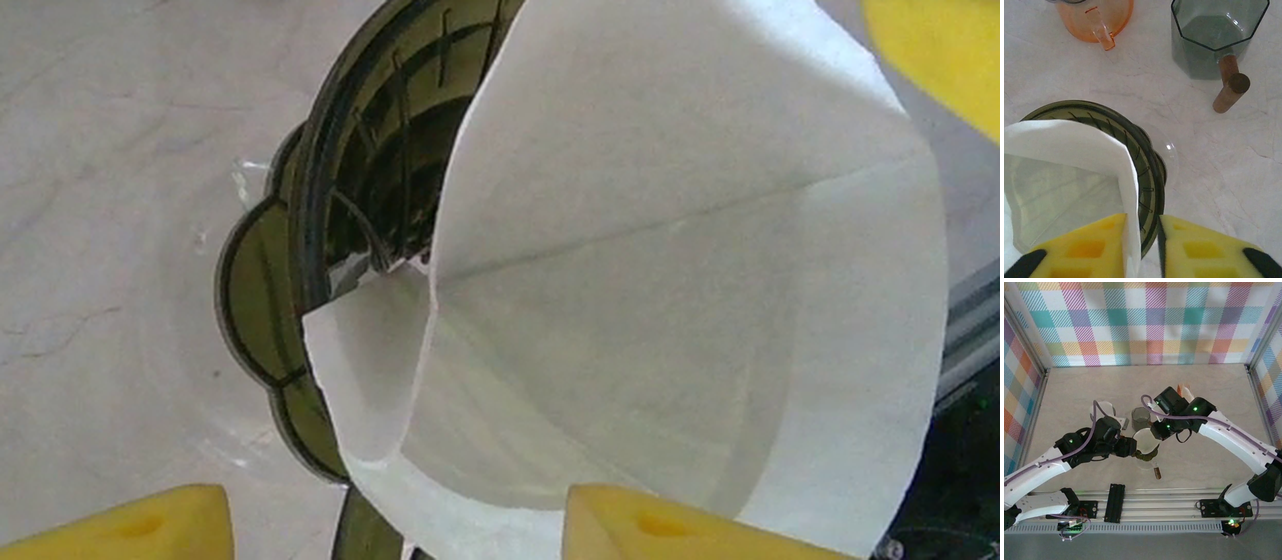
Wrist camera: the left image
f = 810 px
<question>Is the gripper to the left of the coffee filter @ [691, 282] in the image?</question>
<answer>yes</answer>
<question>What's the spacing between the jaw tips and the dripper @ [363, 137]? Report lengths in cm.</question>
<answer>around 5.9 cm</answer>
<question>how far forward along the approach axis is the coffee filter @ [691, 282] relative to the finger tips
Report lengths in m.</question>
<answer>around 0.056 m</answer>
